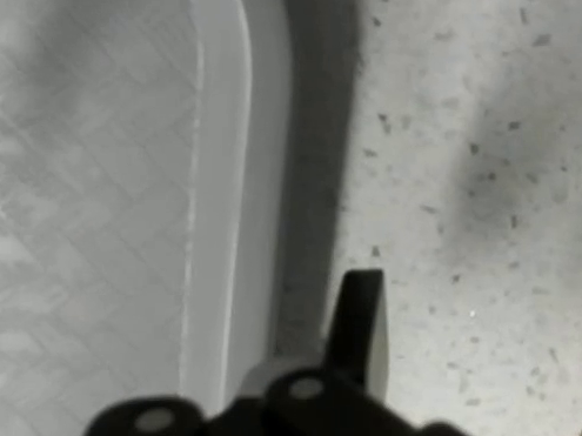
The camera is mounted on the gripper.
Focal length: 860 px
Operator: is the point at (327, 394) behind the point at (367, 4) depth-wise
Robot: No
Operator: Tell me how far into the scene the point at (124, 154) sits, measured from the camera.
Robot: It's 0.186 m away.
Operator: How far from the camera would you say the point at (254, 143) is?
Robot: Around 0.166 m.
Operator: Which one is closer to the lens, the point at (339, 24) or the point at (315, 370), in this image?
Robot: Should be the point at (315, 370).
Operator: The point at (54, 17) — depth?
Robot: About 0.178 m.
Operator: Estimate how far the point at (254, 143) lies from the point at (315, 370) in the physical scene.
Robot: Looks like 0.060 m.
